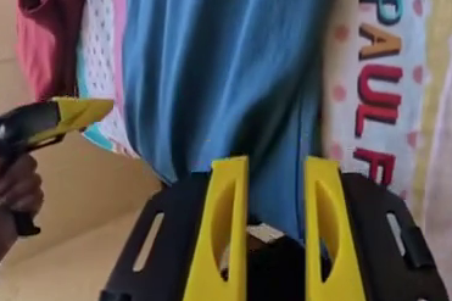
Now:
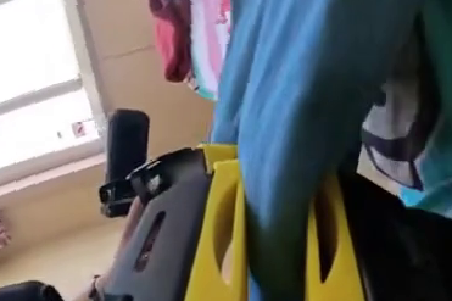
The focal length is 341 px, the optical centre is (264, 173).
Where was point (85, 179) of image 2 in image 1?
out of view
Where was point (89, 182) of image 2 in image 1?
out of view
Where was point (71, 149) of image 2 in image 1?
out of view
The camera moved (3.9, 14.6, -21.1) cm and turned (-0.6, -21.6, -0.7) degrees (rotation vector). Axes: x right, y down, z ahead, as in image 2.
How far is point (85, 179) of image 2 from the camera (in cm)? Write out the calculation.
Same point in image 1: out of view, so can't triangulate
Depth ≈ 153.3 cm
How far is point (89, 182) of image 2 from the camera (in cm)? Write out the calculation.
Same point in image 1: out of view, so can't triangulate
Depth ≈ 154.5 cm
